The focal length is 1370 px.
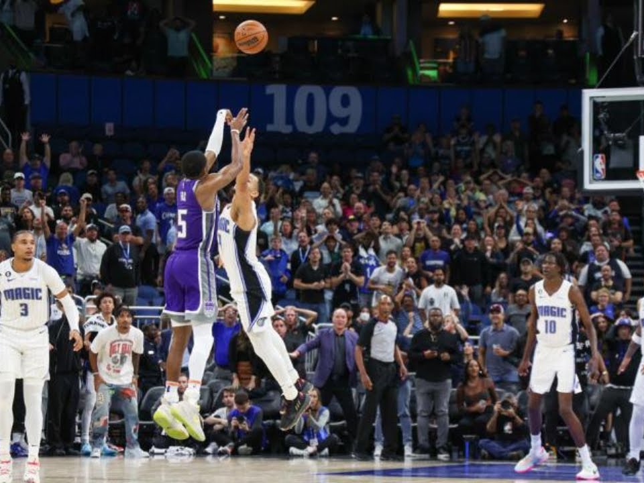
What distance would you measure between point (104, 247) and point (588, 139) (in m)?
7.99

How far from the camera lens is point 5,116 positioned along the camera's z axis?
28057 millimetres

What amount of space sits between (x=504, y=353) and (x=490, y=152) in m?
9.68

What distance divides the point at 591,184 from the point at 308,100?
13.4 metres

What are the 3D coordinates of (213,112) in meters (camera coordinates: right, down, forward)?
(-2.37, -2.82, 29.92)

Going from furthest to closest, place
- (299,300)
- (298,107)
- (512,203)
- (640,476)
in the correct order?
(298,107) > (512,203) > (299,300) > (640,476)

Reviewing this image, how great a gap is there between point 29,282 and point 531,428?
5.88 m

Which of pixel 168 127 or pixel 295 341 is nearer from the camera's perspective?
pixel 295 341

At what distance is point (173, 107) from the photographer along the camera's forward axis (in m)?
29.8

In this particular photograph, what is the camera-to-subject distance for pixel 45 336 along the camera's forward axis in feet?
41.7

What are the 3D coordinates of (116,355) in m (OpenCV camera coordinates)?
(-2.70, 1.50, 18.06)

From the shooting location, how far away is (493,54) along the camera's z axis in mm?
31657

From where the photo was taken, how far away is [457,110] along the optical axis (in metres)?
30.9

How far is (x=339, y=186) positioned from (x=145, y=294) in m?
5.17

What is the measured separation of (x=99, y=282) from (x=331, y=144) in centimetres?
1011

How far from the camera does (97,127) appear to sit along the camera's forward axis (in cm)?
2891

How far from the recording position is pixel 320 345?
62.9ft

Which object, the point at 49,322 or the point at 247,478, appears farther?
the point at 49,322

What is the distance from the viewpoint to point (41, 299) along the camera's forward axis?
12.6 meters

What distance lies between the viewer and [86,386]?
1865 cm

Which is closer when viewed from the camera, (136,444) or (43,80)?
(136,444)

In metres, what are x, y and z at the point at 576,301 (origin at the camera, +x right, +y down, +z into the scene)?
(2.74, 0.65, 14.61)

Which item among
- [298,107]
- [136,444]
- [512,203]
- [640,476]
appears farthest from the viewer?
[298,107]
